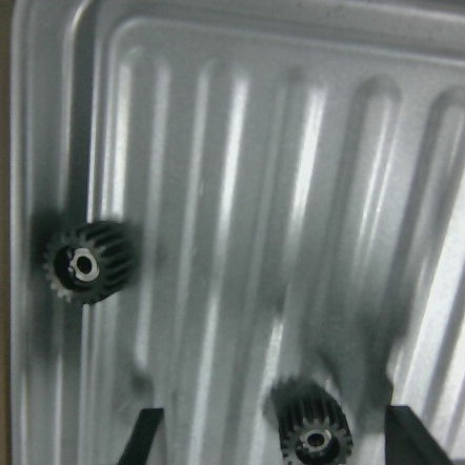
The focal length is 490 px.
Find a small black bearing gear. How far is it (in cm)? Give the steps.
Location: (89, 258)
Opposite edges: (47, 278), (134, 249)
Size in pixels = sqrt((134 - 47)**2 + (278 - 249)**2) = 92 px
True size ~ 2.5 cm
Distance from the camera = focal length * true size / size in pixels = 490 * 2.5 / 92 = 13.3 cm
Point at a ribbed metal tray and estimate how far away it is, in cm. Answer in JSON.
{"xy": [342, 176], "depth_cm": 13.4}
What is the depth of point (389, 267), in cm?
14.1
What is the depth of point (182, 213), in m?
0.138
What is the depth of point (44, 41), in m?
0.122
